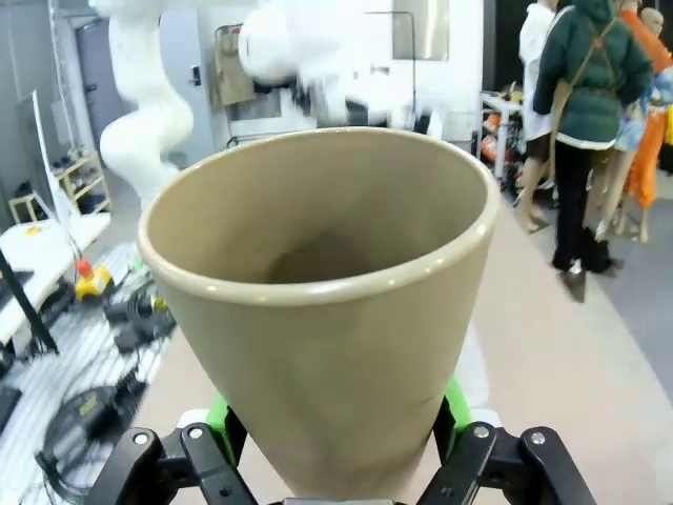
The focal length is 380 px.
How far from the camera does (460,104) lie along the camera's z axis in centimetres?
372.1

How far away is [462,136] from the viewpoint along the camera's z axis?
395.2 centimetres

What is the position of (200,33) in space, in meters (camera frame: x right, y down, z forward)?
(-1.325, -2.266, 3.078)

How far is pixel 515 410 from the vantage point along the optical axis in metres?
0.372

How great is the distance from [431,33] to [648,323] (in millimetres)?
3291

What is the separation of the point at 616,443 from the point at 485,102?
10.864 ft

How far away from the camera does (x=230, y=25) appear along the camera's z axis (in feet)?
10.541

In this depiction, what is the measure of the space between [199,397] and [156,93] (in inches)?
24.47

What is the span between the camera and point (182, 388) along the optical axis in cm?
43.0

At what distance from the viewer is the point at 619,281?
1816 mm

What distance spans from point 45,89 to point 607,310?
13.973 feet

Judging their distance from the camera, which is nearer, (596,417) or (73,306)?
(596,417)

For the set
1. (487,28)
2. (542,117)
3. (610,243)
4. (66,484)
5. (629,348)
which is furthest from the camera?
(487,28)

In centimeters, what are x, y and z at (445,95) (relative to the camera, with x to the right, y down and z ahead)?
(115.4, -181.7, 368.3)

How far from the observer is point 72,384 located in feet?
1.974

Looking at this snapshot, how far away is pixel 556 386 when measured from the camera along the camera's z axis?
389 millimetres

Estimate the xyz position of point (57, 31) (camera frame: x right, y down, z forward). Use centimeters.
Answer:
(-246.1, -207.3, 223.6)

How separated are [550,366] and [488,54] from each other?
404.5 cm

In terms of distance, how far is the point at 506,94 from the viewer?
283.3 cm

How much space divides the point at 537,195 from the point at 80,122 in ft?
16.217

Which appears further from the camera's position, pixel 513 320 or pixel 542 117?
pixel 542 117

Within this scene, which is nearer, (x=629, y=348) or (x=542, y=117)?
(x=629, y=348)

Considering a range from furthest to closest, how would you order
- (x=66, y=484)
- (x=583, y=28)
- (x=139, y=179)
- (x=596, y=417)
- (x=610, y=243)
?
(x=610, y=243) > (x=583, y=28) > (x=139, y=179) > (x=66, y=484) > (x=596, y=417)
